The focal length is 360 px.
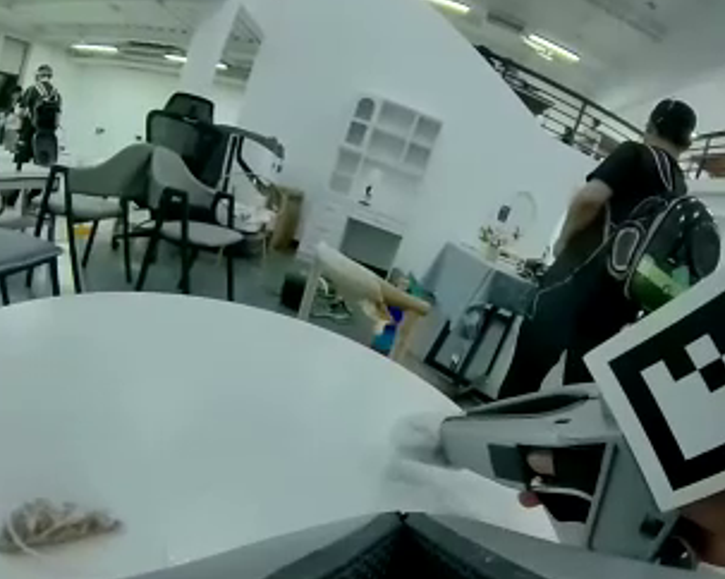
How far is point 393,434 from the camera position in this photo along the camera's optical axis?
0.957 feet

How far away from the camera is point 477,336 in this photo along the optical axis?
1.58m

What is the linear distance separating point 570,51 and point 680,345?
9551 mm

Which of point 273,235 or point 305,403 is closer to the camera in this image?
point 305,403

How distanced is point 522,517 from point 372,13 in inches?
190.96

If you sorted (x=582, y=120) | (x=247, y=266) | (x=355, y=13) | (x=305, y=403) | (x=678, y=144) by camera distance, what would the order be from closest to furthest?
1. (x=305, y=403)
2. (x=678, y=144)
3. (x=247, y=266)
4. (x=355, y=13)
5. (x=582, y=120)

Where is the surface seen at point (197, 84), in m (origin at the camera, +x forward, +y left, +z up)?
(3.296, 1.640, 2.042)

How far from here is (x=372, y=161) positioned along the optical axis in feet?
13.15

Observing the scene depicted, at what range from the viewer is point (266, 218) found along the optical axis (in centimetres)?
306.3

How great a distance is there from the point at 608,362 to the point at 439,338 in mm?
2142

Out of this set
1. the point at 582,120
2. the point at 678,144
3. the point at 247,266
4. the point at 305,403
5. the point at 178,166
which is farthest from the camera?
the point at 582,120

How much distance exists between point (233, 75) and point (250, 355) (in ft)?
24.25

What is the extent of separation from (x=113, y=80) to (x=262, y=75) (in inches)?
120.18

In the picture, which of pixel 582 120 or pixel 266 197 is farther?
pixel 582 120

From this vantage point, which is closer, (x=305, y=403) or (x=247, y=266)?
(x=305, y=403)

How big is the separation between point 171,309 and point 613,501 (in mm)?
406

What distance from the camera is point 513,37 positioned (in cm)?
698.6

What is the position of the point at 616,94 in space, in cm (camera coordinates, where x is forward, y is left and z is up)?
(698.1, -580.0, 480.6)

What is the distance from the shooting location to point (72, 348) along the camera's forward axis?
254 mm

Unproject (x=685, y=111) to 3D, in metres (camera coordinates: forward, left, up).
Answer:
(1.016, -1.187, 0.722)

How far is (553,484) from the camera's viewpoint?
0.470 ft

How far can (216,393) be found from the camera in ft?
0.89

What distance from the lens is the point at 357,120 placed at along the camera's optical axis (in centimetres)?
392.3
